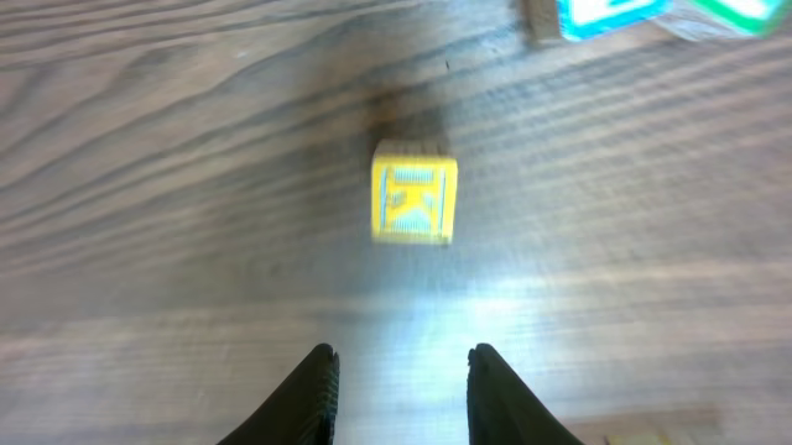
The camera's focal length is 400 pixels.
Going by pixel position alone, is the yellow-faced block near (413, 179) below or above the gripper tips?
above
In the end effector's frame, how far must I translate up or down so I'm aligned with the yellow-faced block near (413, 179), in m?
0.024 metres up
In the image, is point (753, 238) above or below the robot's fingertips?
above
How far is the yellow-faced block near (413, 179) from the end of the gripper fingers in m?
0.066 metres
